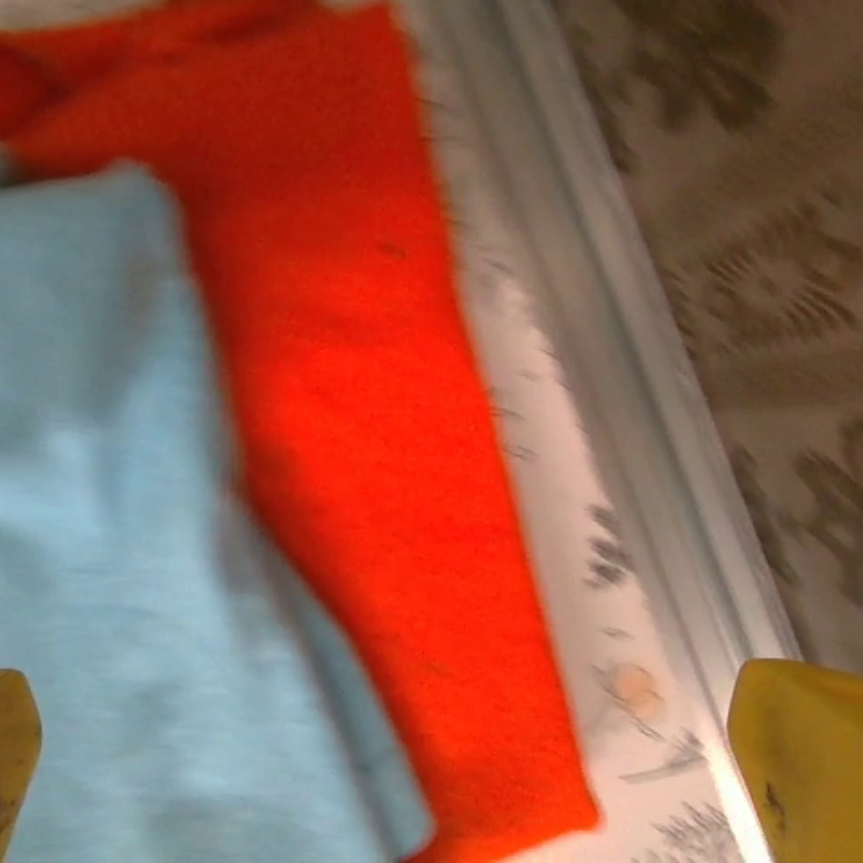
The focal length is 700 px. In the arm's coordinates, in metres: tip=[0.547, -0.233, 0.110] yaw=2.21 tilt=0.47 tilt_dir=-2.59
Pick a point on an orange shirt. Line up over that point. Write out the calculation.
Orange shirt: pixel (272, 108)
Spot straight below the gripper: (366, 597)
Offset right in the picture ≈ -0.019 m
Offset up in the picture ≈ 0.105 m
Picture right, in the arm's axes = (cos(yaw), sin(yaw)) = (cos(2.21), sin(2.21)) = (-0.597, 0.803)
Picture up, in the arm's axes = (-sin(yaw), cos(yaw)) = (-0.803, -0.597)
Move = offset right · picture right + offset up · picture up = -0.019 · (-0.597, 0.803) + 0.105 · (-0.803, -0.597) = (-0.073, -0.078) m
New position = tip + move = (0.547, -0.233) + (-0.073, -0.078) = (0.474, -0.311) m
Distance to move = √((-0.073)² + (-0.078)²) = 0.107 m
Lined up to begin with (within 0.02 m)? 0.107 ≥ 0.02, so no
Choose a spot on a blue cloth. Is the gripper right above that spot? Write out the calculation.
Blue cloth: pixel (17, 502)
Spot straight below the gripper: (366, 597)
Offset right in the picture ≈ -0.068 m
Offset up in the picture ≈ 0.024 m
Picture right, in the arm's axes = (cos(yaw), sin(yaw)) = (cos(2.21), sin(2.21)) = (-0.597, 0.803)
Picture up, in the arm's axes = (-sin(yaw), cos(yaw)) = (-0.803, -0.597)
Move = offset right · picture right + offset up · picture up = -0.068 · (-0.597, 0.803) + 0.024 · (-0.803, -0.597) = (0.021, -0.069) m
New position = tip + move = (0.547, -0.233) + (0.021, -0.069) = (0.568, -0.302) m
Distance to move = √(0.021² + (-0.069)²) = 0.072 m
Lined up (within 0.02 m)? 0.072 ≥ 0.02, so no
